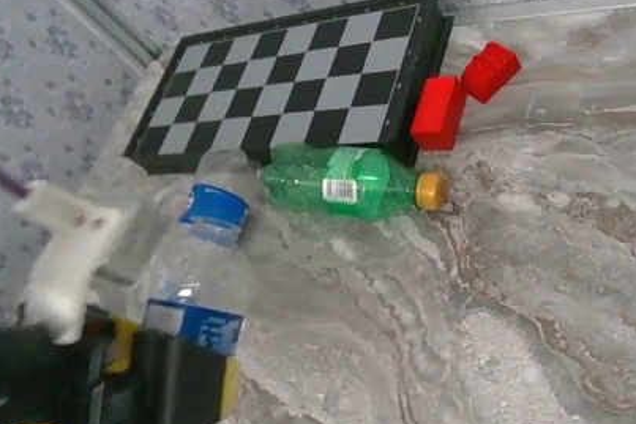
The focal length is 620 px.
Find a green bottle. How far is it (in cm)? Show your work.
Location: (359, 182)
Opposite edges: (352, 215), (358, 149)
Size in pixels = √((358 - 352)² + (215 - 149)²) = 66 px
Physical size ≈ 5.5 cm
Depth = focal length · physical size / size in pixels = 620 · 5.5 / 66 = 51.7 cm
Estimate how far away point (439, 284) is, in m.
0.479
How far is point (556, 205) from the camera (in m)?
0.465
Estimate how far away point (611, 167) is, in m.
0.459
